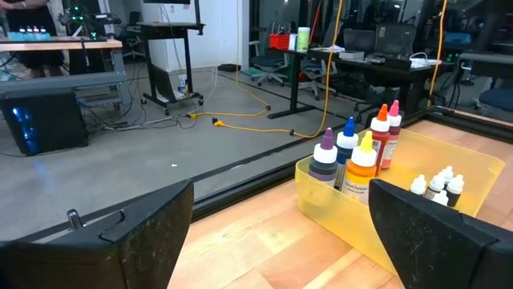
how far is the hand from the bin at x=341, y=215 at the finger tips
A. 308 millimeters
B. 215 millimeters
B

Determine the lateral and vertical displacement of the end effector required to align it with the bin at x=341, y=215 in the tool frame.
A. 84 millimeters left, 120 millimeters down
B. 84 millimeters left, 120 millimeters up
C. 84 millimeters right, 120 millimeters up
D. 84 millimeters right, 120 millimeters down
D

